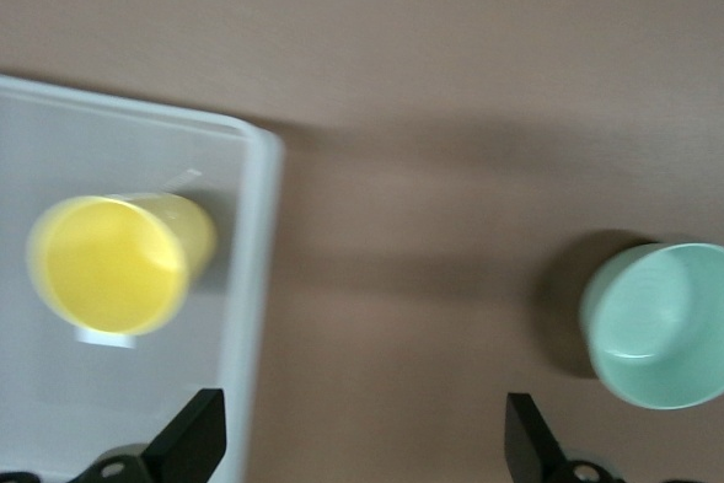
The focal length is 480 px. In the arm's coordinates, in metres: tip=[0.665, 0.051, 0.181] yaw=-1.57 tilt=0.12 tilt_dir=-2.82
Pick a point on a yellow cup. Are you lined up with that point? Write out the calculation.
Yellow cup: at (113, 261)
Where the gripper would land: (373, 273)
Gap right in the picture ≈ -0.163 m
Gap up in the picture ≈ 0.024 m
Picture right, in the arm's axes = (cos(yaw), sin(yaw)) = (cos(-1.57), sin(-1.57)) = (0.001, -1.000)
Picture up, in the arm's axes = (-sin(yaw), cos(yaw)) = (1.000, 0.001)
Move = gap right · picture right + gap up · picture up = -0.163 · (0.001, -1.000) + 0.024 · (1.000, 0.001) = (0.024, 0.163) m
Target = tip + move = (0.665, 0.051) + (0.024, 0.163) = (0.689, 0.214) m
Distance to move = √(0.024² + 0.163²) = 0.165 m
Lined up (within 0.02 m)? 0.165 ≥ 0.02, so no
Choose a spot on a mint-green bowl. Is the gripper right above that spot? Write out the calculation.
Mint-green bowl: at (676, 316)
Where the gripper would land: (373, 273)
Gap right in the picture ≈ 0.231 m
Gap up in the picture ≈ -0.042 m
Picture right, in the arm's axes = (cos(yaw), sin(yaw)) = (cos(-1.57), sin(-1.57)) = (0.001, -1.000)
Picture up, in the arm's axes = (-sin(yaw), cos(yaw)) = (1.000, 0.001)
Move = gap right · picture right + gap up · picture up = 0.231 · (0.001, -1.000) + (-0.042) · (1.000, 0.001) = (-0.042, -0.231) m
Target = tip + move = (0.665, 0.051) + (-0.042, -0.231) = (0.623, -0.180) m
Distance to move = √((-0.042)² + (-0.231)²) = 0.235 m
Lined up (within 0.02 m)? 0.235 ≥ 0.02, so no
